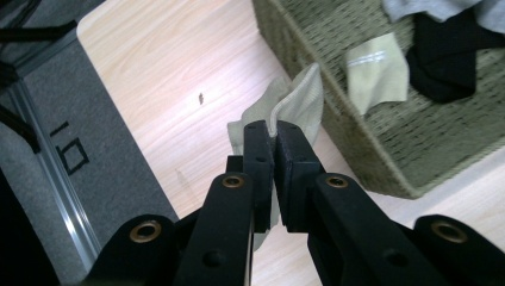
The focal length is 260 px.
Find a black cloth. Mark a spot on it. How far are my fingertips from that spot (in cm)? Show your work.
Where the fingertips would meet: at (275, 147), depth ≈ 11.2 cm
Black cloth: at (448, 41), depth ≈ 30.3 cm
Forward = object depth − fingertip depth = 30.3 − 11.2 = 19.1 cm
Right of the fingertips ≈ 22.2 cm
Down from the fingertips ≈ -12.3 cm
Distance = √(forward² + right² + down²) = √(19.1² + 22.2² + (-12.3)²) = 31.8 cm
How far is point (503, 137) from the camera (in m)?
0.20
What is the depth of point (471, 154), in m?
0.20
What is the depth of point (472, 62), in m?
0.30
